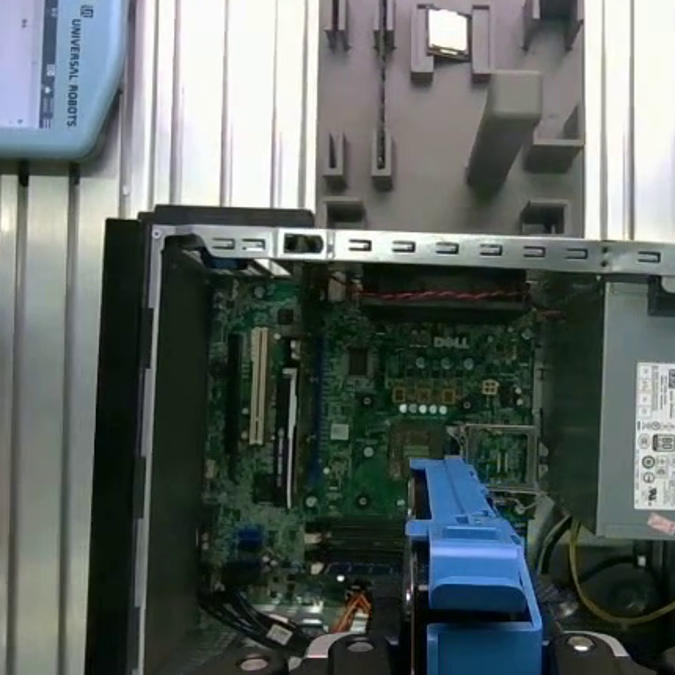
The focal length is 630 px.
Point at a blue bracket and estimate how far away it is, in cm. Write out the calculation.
Position in the image: (482, 647)
Edges: (430, 601), (533, 590)
Size in pixels = sqrt((533 - 430)^2 + (601 - 590)^2) = 104 px
Real size: about 2.0 cm
Depth = focal length * real size / size in pixels = 630 * 2.0 / 104 = 12.1 cm
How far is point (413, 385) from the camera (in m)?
0.47
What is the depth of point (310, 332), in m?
0.42
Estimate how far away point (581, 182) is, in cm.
49.1
